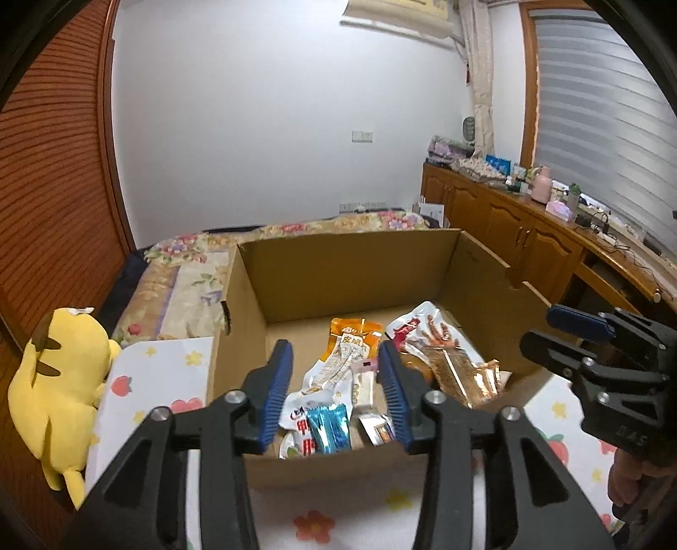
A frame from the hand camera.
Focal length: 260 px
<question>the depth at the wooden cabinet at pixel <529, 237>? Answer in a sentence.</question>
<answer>Looking through the camera, the wooden cabinet at pixel <529, 237> is about 114.8 cm away.</answer>
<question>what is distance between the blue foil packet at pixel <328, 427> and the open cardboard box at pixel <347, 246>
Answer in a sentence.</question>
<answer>Taking depth into account, the blue foil packet at pixel <328, 427> and the open cardboard box at pixel <347, 246> are 20.4 cm apart.</answer>
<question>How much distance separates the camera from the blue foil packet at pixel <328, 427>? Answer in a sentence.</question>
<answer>The blue foil packet at pixel <328, 427> appears at a camera distance of 20.4 cm.</answer>
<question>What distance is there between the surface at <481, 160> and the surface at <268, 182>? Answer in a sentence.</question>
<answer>From the surface at <481, 160> to the surface at <268, 182> it is 164.3 cm.</answer>
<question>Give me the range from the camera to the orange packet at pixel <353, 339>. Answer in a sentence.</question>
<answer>The z-distance from the camera to the orange packet at pixel <353, 339> is 30.7 cm.</answer>
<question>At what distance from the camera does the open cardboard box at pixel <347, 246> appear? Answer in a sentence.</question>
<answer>The distance from the camera to the open cardboard box at pixel <347, 246> is 31.2 cm.</answer>
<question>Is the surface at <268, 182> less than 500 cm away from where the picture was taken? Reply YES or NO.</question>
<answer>YES</answer>
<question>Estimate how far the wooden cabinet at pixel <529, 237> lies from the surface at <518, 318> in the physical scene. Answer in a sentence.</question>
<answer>From the surface at <518, 318> to the wooden cabinet at pixel <529, 237> it is 129.1 cm.</answer>
